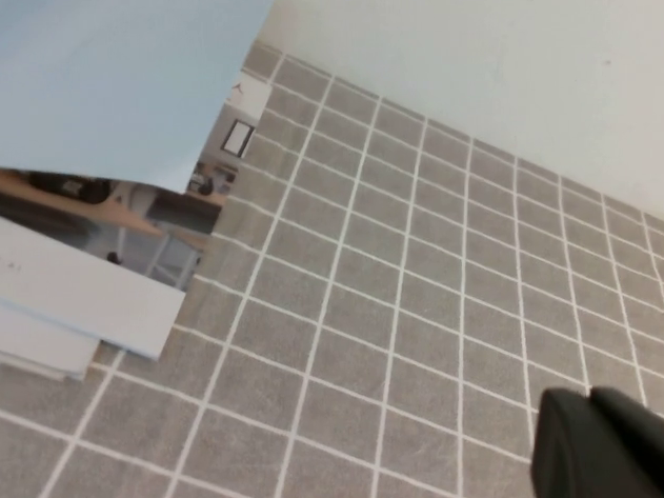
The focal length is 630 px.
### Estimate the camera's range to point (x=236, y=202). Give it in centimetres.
41.7

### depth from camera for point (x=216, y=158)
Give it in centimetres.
42.8

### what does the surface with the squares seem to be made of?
looks like tile

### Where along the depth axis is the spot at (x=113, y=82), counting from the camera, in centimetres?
32.9

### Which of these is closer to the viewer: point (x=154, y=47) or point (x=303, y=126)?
point (x=154, y=47)

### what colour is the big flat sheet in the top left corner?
pale blue

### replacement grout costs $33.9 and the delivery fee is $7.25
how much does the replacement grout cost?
$33.9

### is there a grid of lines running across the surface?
yes, there is

